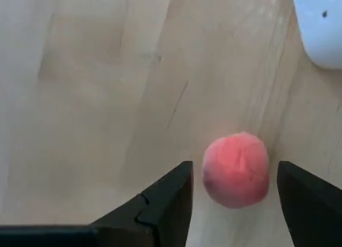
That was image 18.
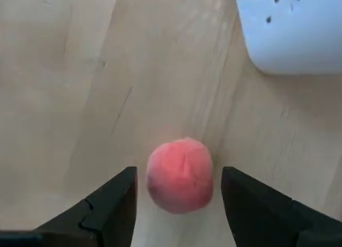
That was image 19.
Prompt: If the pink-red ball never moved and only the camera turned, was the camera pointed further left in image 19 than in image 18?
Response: no

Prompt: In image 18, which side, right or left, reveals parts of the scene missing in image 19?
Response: left

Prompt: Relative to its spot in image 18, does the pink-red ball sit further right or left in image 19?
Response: left

